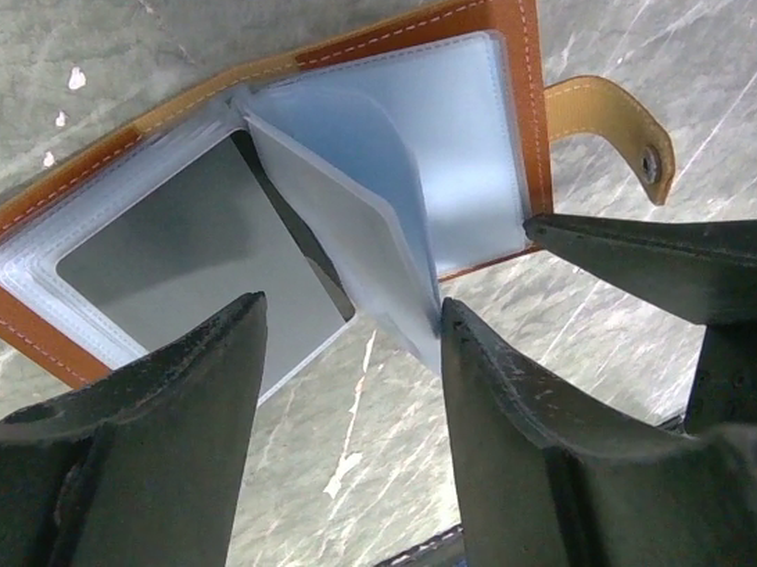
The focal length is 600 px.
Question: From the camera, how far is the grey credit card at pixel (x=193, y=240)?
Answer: 15.7 cm

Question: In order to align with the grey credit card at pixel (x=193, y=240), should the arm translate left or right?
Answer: left

